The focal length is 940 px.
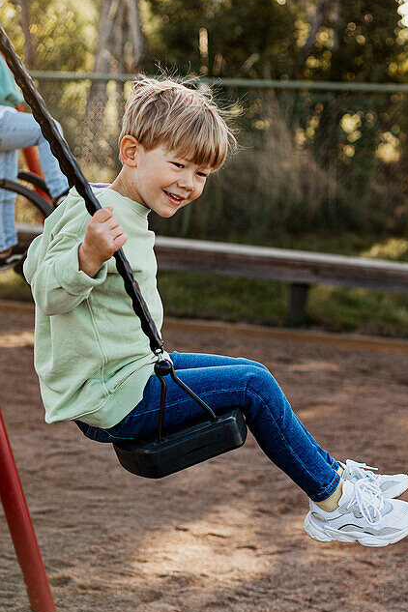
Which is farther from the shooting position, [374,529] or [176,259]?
[176,259]

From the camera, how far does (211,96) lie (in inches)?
87.5

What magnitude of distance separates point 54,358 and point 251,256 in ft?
15.9

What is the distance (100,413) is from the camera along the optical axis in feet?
6.69

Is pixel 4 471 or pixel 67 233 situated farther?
pixel 4 471

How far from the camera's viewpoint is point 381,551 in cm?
395

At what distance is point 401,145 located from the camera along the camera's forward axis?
9563 millimetres

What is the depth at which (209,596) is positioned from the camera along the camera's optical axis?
3423mm

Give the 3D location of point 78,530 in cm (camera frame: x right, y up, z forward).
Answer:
(-52, -94, 393)

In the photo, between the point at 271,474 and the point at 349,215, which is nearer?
the point at 271,474

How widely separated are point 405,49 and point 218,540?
27.2 ft

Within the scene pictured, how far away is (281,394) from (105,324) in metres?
0.46

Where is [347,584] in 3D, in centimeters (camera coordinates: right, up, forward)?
(55, -106, 359)

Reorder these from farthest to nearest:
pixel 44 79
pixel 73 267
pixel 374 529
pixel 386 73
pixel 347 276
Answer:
pixel 386 73
pixel 44 79
pixel 347 276
pixel 374 529
pixel 73 267

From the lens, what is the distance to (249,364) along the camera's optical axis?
217cm

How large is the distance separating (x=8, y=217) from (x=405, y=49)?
8186 mm

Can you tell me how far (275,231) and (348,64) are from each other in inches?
107

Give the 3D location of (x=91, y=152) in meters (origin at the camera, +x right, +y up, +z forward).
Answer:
(-1.08, 1.47, 8.99)

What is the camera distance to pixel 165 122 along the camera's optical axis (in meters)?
1.97

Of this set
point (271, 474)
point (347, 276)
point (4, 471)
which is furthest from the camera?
point (347, 276)

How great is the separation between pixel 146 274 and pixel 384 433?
10.9 ft

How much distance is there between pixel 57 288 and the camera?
76.2 inches

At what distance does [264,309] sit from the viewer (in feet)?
25.1
